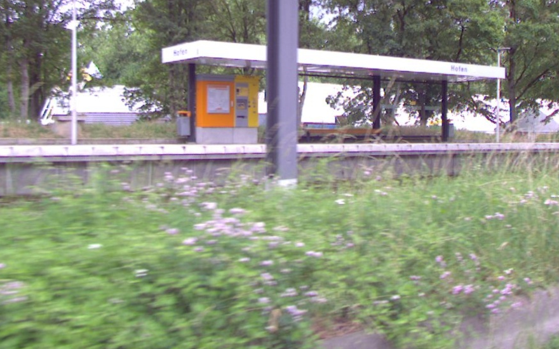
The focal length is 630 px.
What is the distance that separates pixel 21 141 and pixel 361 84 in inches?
705

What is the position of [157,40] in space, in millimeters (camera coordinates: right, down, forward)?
(-4973, -5241, 25464)

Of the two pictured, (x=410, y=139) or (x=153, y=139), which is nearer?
(x=153, y=139)

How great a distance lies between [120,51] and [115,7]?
55.4m

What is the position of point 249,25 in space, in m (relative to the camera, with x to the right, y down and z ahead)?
(-1.35, -6.42, 27.81)

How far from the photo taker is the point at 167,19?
21.0 m

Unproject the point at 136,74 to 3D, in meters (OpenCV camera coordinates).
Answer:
(-5.78, -3.92, 25.48)

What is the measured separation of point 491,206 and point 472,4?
2494 cm

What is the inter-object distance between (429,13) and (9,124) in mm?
17292

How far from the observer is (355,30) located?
90.4 ft

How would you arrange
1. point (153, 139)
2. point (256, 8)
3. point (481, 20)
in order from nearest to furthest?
point (153, 139) < point (256, 8) < point (481, 20)

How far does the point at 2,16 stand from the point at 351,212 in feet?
58.2

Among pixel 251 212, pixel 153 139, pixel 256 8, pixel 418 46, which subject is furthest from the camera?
pixel 418 46

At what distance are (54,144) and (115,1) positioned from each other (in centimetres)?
1075

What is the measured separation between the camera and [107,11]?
23664mm

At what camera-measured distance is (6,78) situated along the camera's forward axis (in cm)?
1977

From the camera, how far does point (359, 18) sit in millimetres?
27389

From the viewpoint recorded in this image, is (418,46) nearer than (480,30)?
No

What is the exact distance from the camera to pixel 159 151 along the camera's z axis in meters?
16.0

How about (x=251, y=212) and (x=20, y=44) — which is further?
(x=20, y=44)

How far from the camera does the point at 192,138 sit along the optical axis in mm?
19239

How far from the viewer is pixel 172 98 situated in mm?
22193

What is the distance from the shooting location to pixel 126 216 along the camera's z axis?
171 inches
